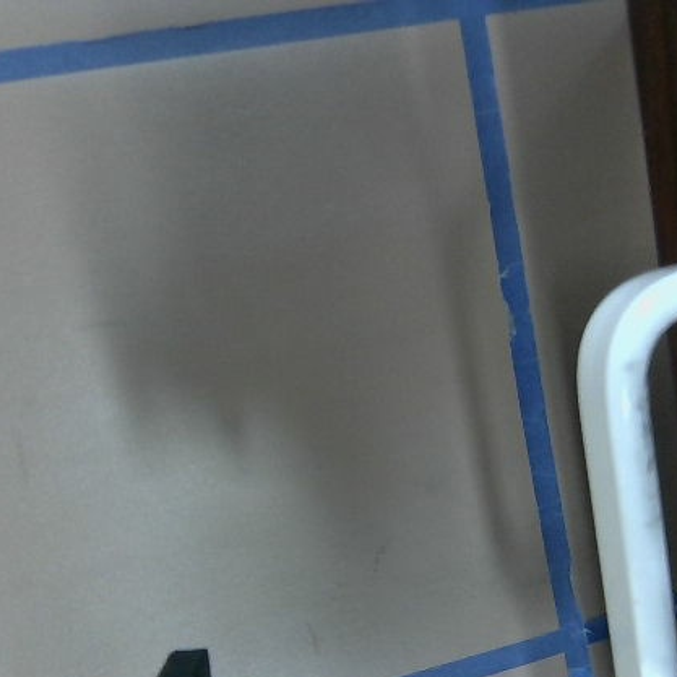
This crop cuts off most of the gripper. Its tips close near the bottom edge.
To aim the arm at the white bar handle at (638, 312), jog it five centimetres right and seven centimetres up.
Measured from the camera, the white bar handle at (638, 312) is eighteen centimetres away.
